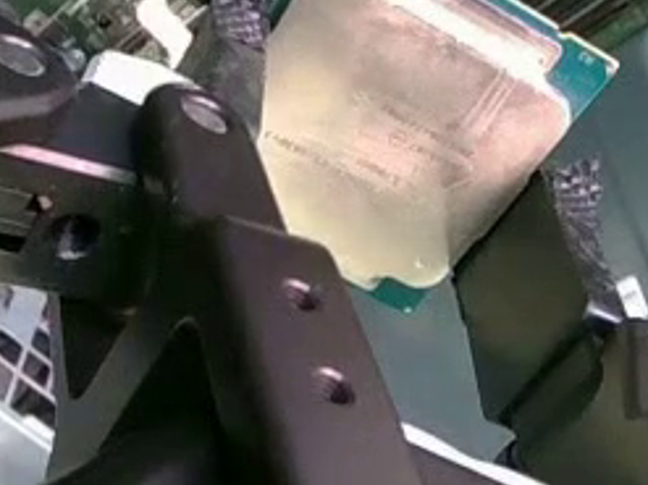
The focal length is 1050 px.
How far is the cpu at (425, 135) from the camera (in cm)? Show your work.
Physical size ≈ 4.3 cm
Edge pixels: (265, 38), (518, 192)
Size in pixels = √((518 − 265)² + (192 − 38)²) = 296 px
Distance = focal length × physical size / size in pixels = 1050 × 4.3 / 296 = 15.3 cm
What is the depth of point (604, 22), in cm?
33.4
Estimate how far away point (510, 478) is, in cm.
9.2
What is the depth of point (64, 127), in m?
0.11
